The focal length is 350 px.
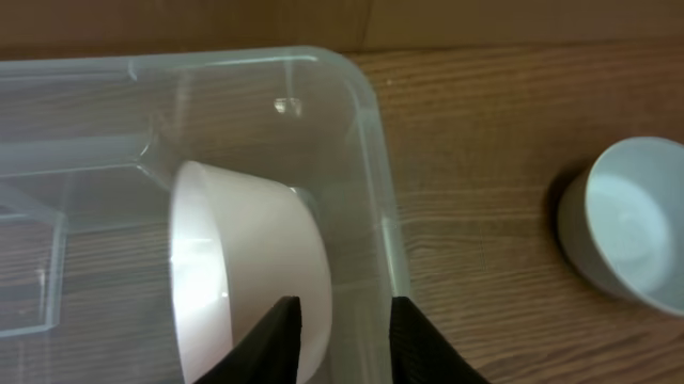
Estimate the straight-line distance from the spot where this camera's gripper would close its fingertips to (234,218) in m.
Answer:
0.049

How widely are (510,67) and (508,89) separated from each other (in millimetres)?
23

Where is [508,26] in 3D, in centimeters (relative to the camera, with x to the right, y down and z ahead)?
(14.3, -13.9, 29.0)

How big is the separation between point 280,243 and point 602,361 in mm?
265

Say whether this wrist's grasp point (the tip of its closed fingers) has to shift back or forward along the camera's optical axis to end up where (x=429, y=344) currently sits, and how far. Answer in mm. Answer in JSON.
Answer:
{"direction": "back", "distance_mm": 29}

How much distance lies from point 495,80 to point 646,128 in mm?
144

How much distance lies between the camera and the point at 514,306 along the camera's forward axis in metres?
0.252

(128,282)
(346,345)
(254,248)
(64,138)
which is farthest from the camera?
(128,282)

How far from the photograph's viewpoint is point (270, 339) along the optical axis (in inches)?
2.74

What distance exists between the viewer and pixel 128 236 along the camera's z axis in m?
0.235

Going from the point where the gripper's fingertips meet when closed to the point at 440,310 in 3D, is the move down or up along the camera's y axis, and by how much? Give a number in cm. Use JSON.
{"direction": "down", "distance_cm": 5.1}

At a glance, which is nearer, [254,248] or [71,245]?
[254,248]

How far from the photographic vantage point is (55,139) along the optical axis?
0.484ft

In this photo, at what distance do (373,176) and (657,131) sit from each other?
1.093ft

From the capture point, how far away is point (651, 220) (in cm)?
27.9

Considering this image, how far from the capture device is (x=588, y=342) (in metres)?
0.249

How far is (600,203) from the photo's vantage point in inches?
11.00

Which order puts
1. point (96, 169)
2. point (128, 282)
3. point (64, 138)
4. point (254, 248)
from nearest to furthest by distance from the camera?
point (254, 248), point (64, 138), point (96, 169), point (128, 282)

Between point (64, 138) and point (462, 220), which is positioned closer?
point (64, 138)

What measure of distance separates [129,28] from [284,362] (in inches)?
10.16

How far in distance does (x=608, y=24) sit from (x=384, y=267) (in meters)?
0.339

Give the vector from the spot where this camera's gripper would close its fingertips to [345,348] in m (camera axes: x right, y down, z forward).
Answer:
(0.004, 0.060, 0.112)

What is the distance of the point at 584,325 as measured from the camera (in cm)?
25.3

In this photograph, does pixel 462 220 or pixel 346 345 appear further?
pixel 462 220

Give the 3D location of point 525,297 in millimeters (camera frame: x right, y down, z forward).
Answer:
(138, 79, 255)

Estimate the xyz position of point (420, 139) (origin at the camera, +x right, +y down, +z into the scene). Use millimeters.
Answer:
(67, -42, 284)

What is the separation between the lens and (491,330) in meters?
0.246
